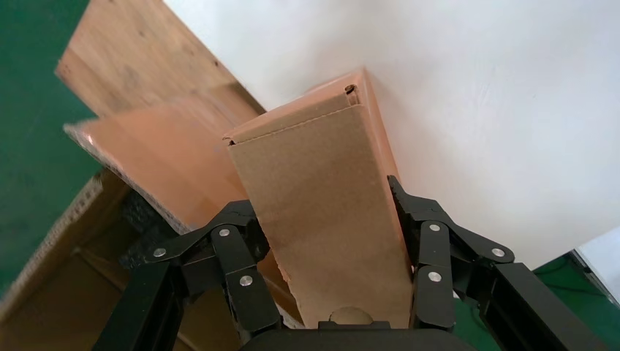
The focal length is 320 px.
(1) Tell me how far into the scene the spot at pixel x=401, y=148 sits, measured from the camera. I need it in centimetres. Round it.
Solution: Roughly 29 cm
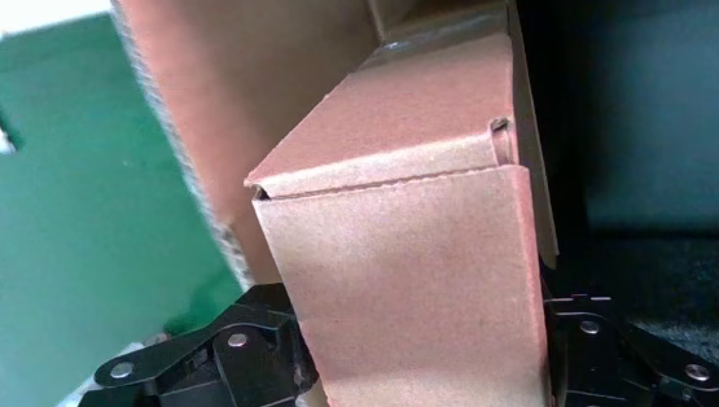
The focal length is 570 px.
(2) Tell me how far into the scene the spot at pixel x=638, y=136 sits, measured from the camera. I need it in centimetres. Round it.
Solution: Roughly 33 cm
